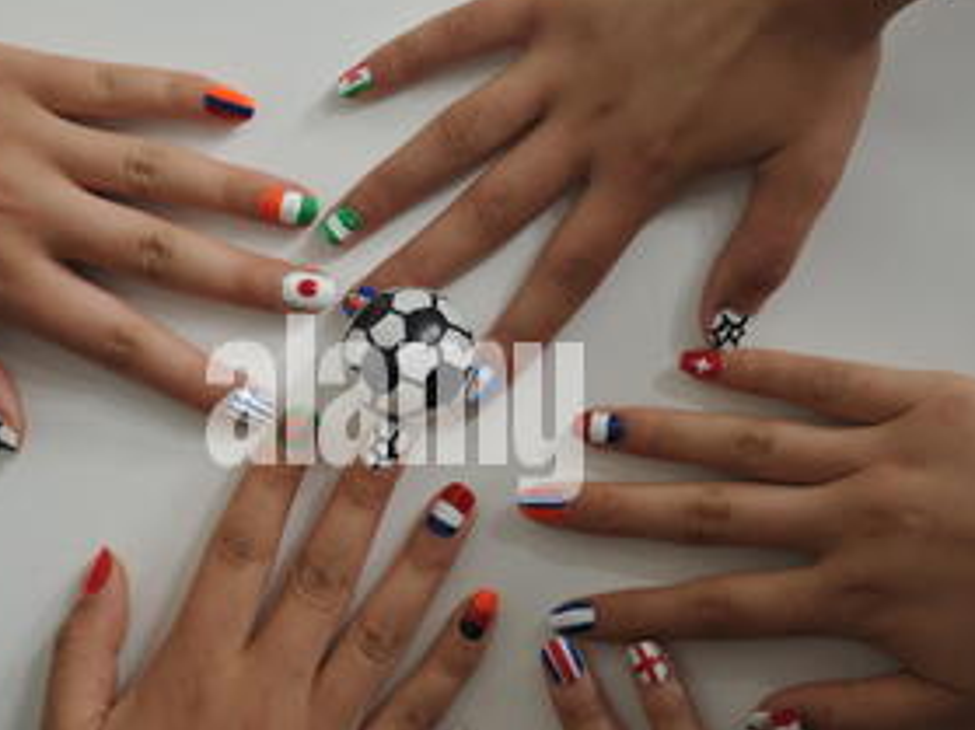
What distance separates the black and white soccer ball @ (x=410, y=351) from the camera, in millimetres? I'd say 347 millimetres.
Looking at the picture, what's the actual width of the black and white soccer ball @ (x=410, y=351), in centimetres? 3.4 centimetres
